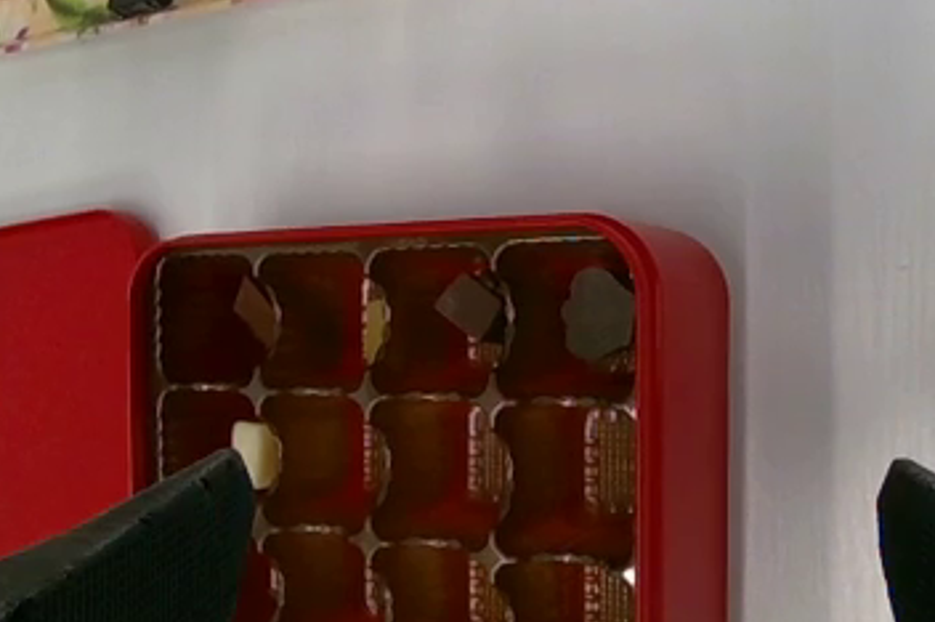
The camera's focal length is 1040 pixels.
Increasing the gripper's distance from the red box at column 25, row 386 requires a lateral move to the right.
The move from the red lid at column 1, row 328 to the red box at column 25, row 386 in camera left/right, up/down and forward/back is 1.4 centimeters to the right, 2.5 centimeters down and 0.6 centimeters back.
